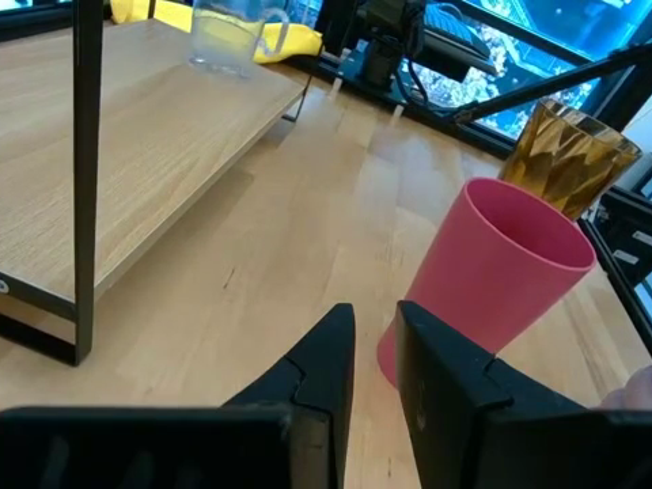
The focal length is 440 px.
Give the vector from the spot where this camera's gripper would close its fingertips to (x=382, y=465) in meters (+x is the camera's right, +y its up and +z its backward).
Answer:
(0.019, -0.102, -0.131)

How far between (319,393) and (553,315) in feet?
1.40

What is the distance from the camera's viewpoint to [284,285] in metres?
0.33

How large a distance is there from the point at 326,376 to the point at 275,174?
1.288 ft

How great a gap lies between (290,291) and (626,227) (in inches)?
27.80

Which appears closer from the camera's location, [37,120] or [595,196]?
[37,120]

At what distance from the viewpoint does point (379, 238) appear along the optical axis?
16.57 inches

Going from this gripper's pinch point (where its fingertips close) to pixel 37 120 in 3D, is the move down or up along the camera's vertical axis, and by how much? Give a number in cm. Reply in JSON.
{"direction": "up", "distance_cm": 10.2}

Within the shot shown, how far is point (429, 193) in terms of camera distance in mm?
537

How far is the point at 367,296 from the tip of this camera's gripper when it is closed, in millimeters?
242

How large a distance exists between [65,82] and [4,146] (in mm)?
105

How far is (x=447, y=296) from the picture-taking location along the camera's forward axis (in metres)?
0.23

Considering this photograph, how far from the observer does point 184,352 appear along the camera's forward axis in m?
0.25

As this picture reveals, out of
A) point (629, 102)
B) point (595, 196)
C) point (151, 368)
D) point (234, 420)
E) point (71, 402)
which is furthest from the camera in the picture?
point (629, 102)

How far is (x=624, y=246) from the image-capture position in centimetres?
78.1

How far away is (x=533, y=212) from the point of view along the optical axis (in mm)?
257

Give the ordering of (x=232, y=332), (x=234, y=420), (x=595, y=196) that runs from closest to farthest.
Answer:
(x=234, y=420)
(x=232, y=332)
(x=595, y=196)

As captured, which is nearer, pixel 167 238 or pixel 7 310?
pixel 7 310

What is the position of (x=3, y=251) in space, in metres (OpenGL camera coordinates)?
(-0.152, -0.004, -0.208)

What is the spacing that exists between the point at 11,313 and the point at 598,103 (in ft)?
2.61

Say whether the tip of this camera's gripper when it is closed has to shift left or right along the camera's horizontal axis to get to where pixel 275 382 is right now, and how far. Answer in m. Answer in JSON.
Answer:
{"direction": "left", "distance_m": 0.020}

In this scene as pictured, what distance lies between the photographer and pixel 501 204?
0.26 metres

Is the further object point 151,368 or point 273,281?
point 273,281

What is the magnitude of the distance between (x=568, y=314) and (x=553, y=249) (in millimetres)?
230

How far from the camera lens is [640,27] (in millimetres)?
634

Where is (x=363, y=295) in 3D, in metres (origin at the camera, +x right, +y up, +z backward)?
(0.030, -0.040, -0.349)

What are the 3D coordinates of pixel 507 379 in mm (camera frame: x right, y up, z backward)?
(28, -21, -66)
